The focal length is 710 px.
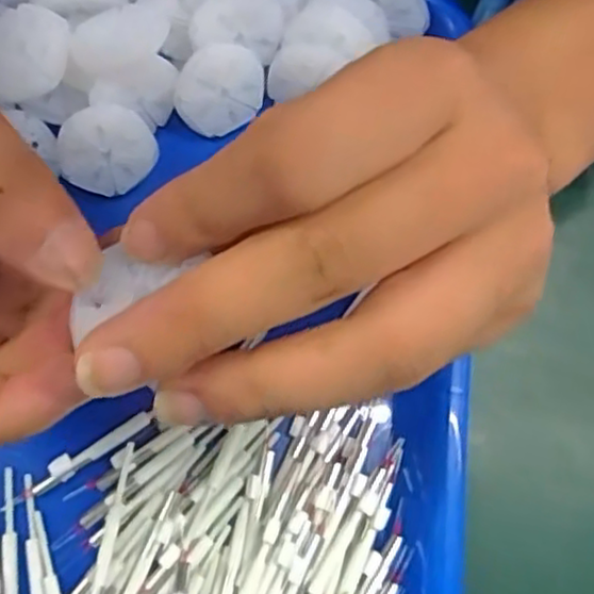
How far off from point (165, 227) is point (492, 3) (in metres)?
0.199

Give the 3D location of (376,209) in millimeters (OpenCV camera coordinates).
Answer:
(17, -19, 155)

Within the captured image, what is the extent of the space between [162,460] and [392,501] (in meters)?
0.082

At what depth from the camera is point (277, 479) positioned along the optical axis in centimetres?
26.3

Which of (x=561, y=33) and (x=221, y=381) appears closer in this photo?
(x=221, y=381)

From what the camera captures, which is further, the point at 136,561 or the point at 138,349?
the point at 136,561

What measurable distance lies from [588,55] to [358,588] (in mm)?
190

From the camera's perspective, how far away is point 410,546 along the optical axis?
0.837ft

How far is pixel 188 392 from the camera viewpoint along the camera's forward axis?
0.530ft

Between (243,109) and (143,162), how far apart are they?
47 millimetres

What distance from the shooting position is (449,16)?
288mm

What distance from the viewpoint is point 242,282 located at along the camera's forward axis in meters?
0.150

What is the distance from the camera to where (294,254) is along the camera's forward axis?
0.493ft

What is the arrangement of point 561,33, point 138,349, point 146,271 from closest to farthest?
point 138,349, point 146,271, point 561,33

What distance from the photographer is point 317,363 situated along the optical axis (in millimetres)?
158

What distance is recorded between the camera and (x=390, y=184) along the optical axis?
0.510 feet

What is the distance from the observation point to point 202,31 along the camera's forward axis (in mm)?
267

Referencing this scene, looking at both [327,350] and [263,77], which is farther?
[263,77]

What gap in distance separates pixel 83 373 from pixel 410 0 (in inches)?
8.52

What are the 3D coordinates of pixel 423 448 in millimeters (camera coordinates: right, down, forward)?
(42, 51, 259)

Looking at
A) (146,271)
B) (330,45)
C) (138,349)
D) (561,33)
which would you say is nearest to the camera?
(138,349)

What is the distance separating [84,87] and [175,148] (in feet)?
0.151

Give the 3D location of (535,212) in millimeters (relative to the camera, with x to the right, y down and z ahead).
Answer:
(55, -20, 173)
